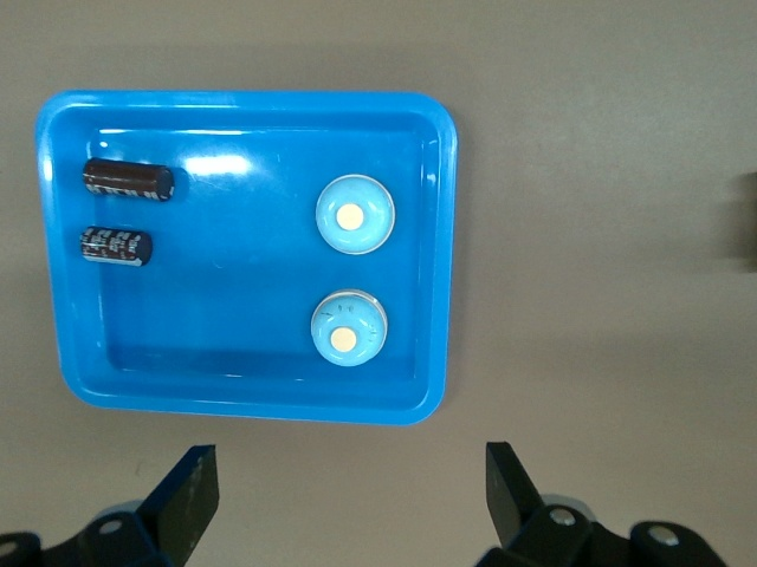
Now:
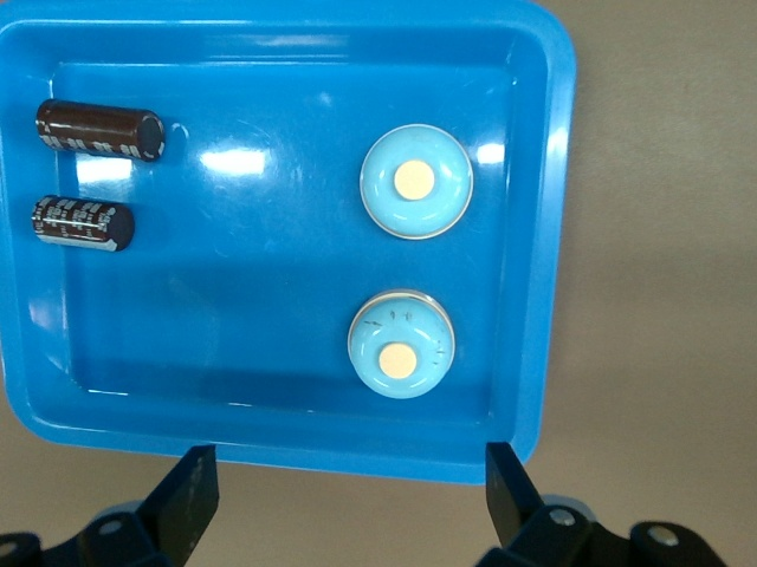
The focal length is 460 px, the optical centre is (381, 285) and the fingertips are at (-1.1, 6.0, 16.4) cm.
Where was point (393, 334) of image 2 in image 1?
[340, 321]
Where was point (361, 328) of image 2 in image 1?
[319, 318]
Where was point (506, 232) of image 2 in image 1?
[420, 247]
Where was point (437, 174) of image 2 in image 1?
[365, 212]
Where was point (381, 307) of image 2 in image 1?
[332, 303]
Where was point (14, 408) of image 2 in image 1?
[68, 382]
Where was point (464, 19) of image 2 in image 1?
[381, 108]
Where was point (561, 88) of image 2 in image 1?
[447, 154]
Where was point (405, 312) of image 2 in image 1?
[348, 306]
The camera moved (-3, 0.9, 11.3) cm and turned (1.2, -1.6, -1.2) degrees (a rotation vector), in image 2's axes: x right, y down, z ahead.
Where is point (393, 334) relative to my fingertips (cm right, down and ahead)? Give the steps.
Match in image 1: (340, 321)
Lens distortion: small
Corrected for the turn = (340, 321) rotated by (-1.2, 1.6, 1.2) degrees = (352, 330)
Shift in x = 352 - 393 = -41 px
Pixels from centre = 352 - 381 = -29 px
Depth = (focal length · move right - pixels from centre · move ahead) / shift = (460 · (-3) - (-29) · 11.3) / (-41) = (-1380 - (-327.7)) / (-41) = -1052.3 / (-41) = 25.7 cm
Right of the camera = (x - centre x) · depth / focal length = (393 - 381) · 25.7 / 460 = 0.7 cm
Down from the camera = (y - centre y) · depth / focal length = (334 - 285) · 25.7 / 460 = 2.7 cm
From the fingertips = (right, down, depth) - fingertips = (0.7, 2.7, 25.7) - (-1.1, 6.0, 16.4) = (1.8, -3.3, 9.3) cm
Between the fingers? no
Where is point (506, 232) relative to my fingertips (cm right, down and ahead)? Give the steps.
Match in image 1: (420, 247)
Lens distortion: small
Corrected for the turn = (420, 247) rotated by (-1.2, 1.6, 1.2) degrees = (434, 258)
Shift in x = 434 - 506 = -72 px
Pixels from centre = 434 - 381 = 53 px
Depth = (focal length · move right - pixels from centre · move ahead) / shift = (460 · (-3) - 53 · 11.3) / (-72) = (-1380 - 598.9) / (-72) = -1978.9 / (-72) = 27.5 cm
Right of the camera = (x - centre x) · depth / focal length = (506 - 381) · 27.5 / 460 = 7.5 cm
Down from the camera = (y - centre y) · depth / focal length = (232 - 285) · 27.5 / 460 = -3.2 cm
From the fingertips = (right, down, depth) - fingertips = (7.5, -3.2, 27.5) - (-1.1, 6.0, 16.4) = (8.6, -9.2, 11.1) cm
Between the fingers? no
